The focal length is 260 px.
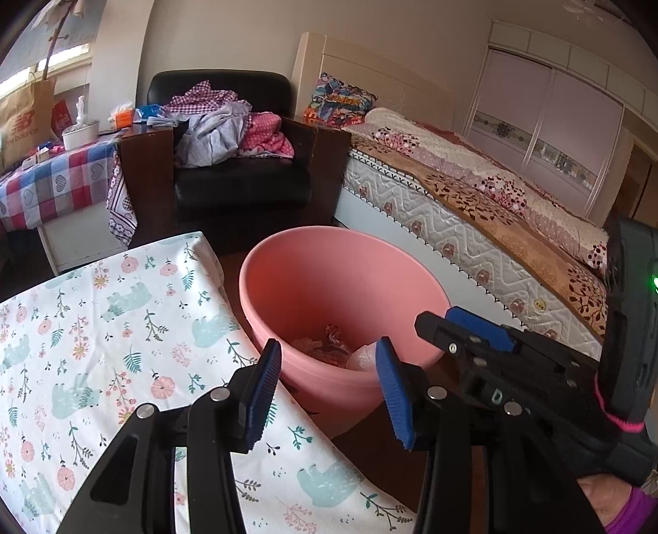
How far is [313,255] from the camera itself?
348 millimetres

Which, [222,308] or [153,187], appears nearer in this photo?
[222,308]

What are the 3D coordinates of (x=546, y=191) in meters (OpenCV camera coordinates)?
(1.661, -0.603, 1.436)

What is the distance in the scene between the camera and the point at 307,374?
0.193 meters

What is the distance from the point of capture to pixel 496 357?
0.100 meters

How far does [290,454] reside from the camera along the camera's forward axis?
150mm

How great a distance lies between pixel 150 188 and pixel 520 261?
1.188m

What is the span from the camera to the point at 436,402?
0.070m

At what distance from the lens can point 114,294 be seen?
0.221m

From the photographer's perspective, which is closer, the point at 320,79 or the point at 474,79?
the point at 320,79

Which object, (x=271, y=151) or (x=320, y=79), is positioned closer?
(x=271, y=151)

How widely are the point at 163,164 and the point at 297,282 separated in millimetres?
694

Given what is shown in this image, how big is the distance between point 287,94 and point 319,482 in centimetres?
163.3

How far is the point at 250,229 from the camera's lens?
102.9 cm

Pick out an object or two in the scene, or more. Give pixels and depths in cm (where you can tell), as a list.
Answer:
- checked-cloth table (47, 182)
- pink bucket (247, 288): 22.7 cm
- bed (482, 203): 80.0 cm
- clear plastic bag (364, 358)
- floral cloth (98, 330)
- black armchair (239, 182): 89.5 cm

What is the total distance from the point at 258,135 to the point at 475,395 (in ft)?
3.826

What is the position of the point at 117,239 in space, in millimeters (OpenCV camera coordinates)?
(-810, -116, 760)

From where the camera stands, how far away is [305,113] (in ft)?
4.526
